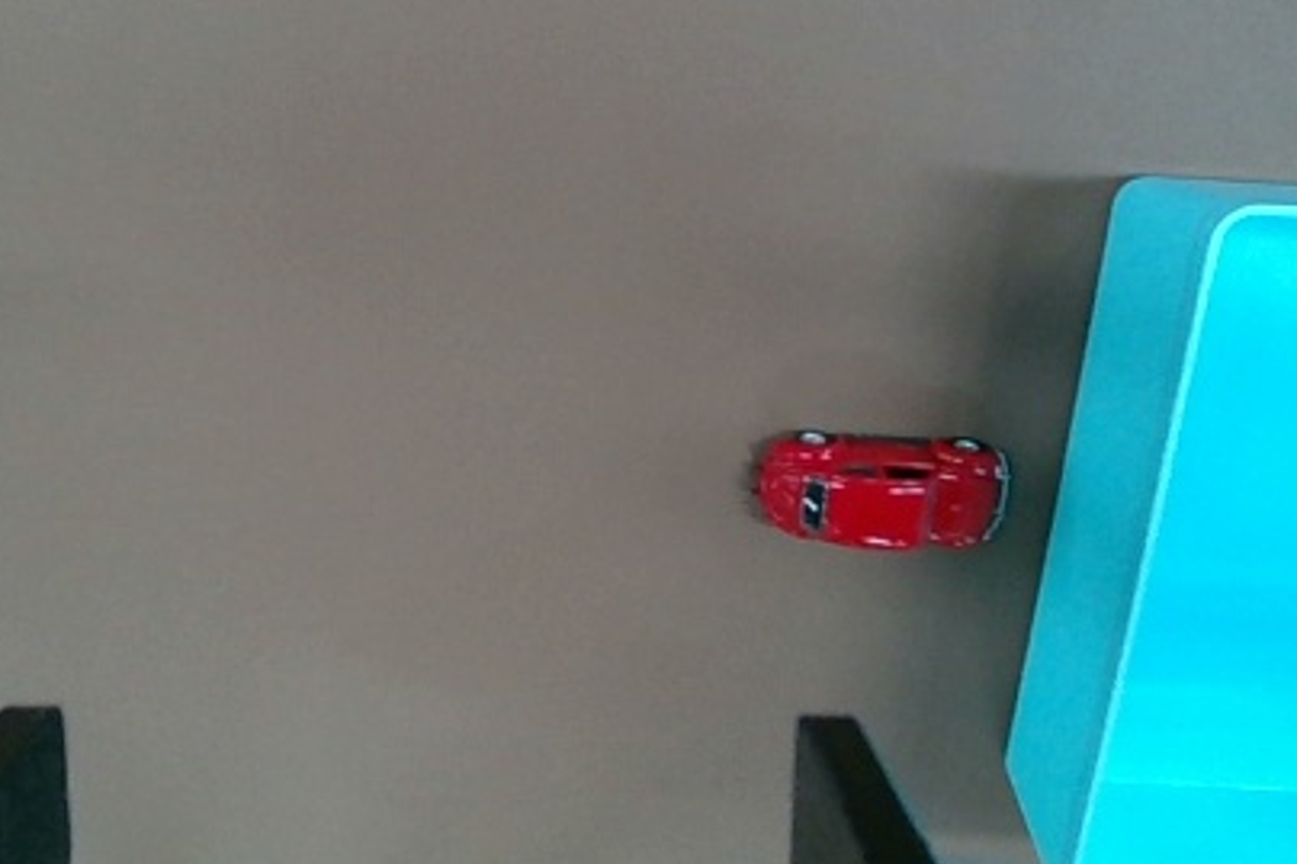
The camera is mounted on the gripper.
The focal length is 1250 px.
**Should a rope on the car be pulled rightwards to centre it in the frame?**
no

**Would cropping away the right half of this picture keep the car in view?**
no

